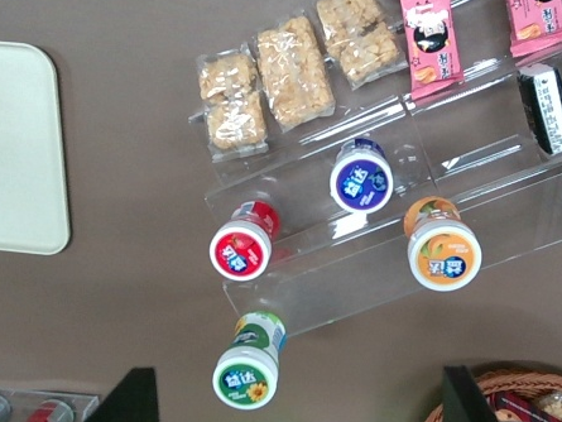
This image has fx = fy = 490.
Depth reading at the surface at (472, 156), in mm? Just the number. 553
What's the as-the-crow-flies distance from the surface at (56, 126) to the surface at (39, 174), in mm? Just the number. 69
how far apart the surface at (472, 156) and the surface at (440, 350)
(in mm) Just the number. 271
